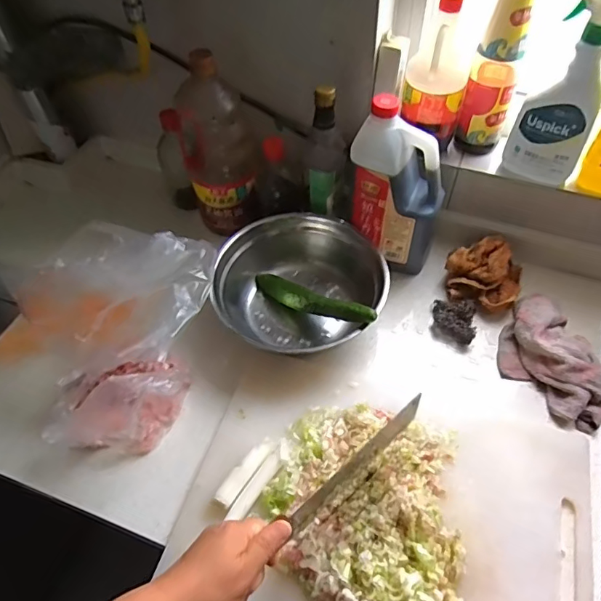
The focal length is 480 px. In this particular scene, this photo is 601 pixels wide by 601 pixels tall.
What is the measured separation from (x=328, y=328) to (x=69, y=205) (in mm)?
678

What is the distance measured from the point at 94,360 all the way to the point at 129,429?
0.430ft

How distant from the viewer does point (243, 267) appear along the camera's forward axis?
0.755 m

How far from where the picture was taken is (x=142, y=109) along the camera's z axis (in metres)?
1.030

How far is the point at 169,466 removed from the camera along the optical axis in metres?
0.618

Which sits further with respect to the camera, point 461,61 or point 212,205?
point 212,205

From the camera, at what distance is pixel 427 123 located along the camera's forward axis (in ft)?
2.356

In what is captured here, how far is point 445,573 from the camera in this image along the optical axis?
51.3 cm

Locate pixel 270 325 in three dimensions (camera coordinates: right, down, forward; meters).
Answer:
(-0.046, 0.040, 0.745)

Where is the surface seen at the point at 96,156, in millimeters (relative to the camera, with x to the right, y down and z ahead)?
(-434, -307, 1033)

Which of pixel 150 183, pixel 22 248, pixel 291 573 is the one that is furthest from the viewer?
pixel 150 183

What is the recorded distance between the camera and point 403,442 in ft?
1.963

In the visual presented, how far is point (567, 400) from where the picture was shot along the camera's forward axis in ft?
2.101

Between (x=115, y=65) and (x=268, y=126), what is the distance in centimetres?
37.1

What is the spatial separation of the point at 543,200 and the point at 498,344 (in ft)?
1.115

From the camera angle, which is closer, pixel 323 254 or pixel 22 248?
pixel 323 254

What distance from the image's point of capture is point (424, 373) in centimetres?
69.7

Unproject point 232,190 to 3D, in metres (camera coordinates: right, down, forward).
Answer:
(-0.110, -0.181, 0.785)

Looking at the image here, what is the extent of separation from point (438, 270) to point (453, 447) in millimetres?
316

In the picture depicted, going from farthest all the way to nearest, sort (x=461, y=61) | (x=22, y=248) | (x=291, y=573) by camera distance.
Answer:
1. (x=22, y=248)
2. (x=461, y=61)
3. (x=291, y=573)

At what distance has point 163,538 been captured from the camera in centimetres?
56.6

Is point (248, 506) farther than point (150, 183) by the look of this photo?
No

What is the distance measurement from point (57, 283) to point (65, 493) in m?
0.266
